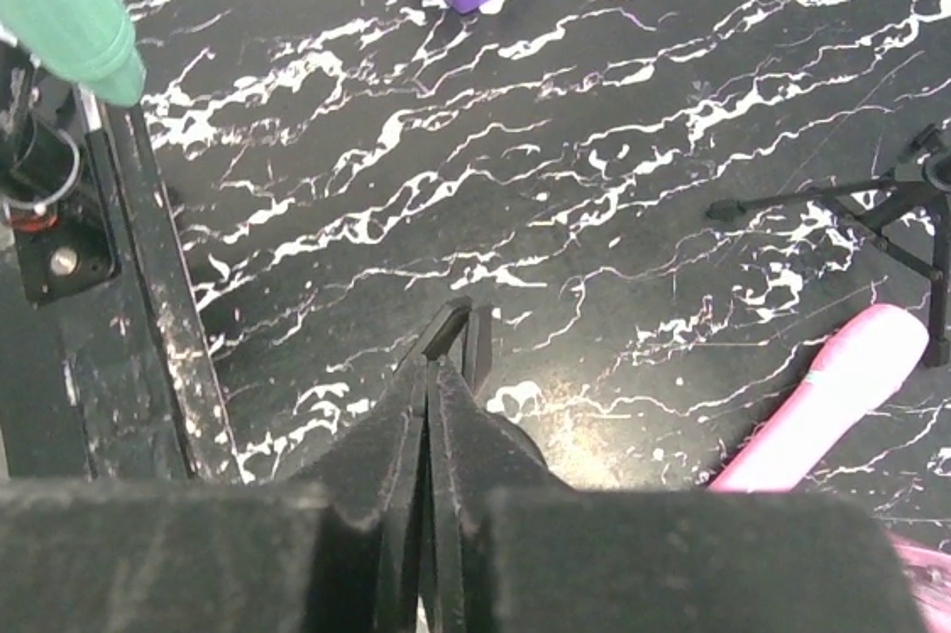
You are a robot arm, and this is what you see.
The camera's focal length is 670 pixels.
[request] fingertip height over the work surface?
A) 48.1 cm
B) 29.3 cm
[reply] B
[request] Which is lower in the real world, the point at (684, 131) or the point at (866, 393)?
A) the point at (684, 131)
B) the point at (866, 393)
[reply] A
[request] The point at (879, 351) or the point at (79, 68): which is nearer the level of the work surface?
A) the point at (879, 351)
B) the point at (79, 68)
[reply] A
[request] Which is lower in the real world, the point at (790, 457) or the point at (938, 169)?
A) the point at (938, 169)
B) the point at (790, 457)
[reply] B
